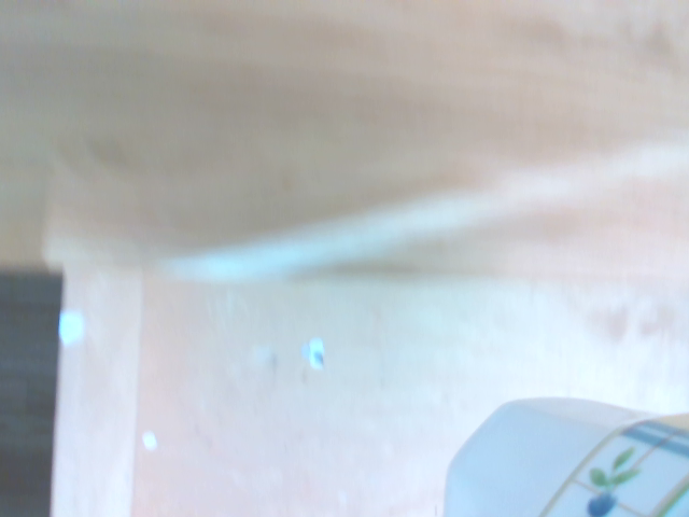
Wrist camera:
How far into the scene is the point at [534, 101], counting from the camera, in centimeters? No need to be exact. 25 centimeters.
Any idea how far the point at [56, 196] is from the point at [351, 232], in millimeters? 109 millimeters.
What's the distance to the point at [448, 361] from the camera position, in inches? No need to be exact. 16 inches.
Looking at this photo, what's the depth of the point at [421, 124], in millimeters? 245 millimeters.
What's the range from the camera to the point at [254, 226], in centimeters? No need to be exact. 24 centimeters.
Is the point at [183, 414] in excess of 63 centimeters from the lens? No.
